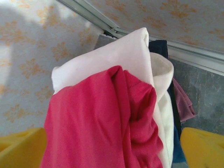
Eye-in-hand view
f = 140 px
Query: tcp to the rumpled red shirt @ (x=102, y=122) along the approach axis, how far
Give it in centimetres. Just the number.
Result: 2.5
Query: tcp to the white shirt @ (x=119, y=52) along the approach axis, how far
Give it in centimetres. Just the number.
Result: 12.0
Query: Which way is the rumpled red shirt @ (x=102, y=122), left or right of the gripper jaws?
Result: left
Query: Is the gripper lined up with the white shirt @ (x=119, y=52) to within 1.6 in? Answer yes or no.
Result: Yes
